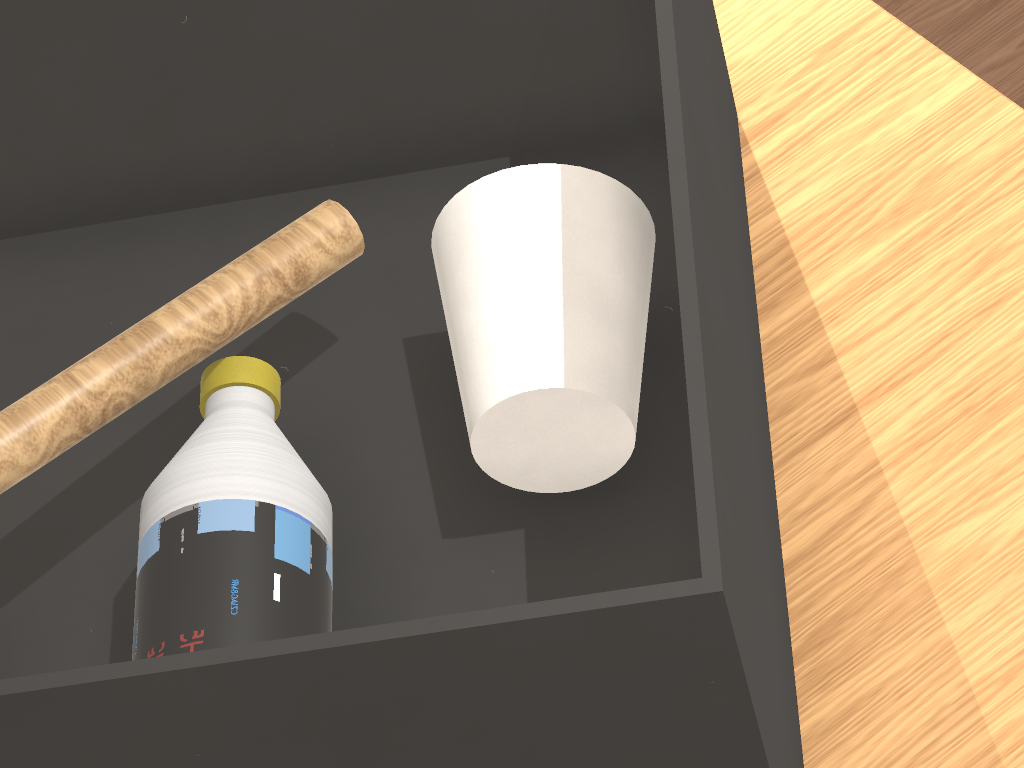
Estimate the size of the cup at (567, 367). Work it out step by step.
Real size ≈ 12.0 cm
Opposite edges: (528, 165), (591, 485)
Size in pixels = √((591 − 528)² + (485 − 165)²) = 326 px
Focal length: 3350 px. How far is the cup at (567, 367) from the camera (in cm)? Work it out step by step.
Distance from the camera = focal length × real size ÷ size in pixels = 3350 × 12.0 ÷ 326 = 123.3 cm
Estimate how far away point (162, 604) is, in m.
1.158
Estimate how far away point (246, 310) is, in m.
1.238
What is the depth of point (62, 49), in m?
1.303
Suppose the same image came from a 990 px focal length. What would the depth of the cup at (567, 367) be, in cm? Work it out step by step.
Distance from the camera = focal length × real size ÷ size in pixels = 990 × 12.0 ÷ 326 = 36.4 cm
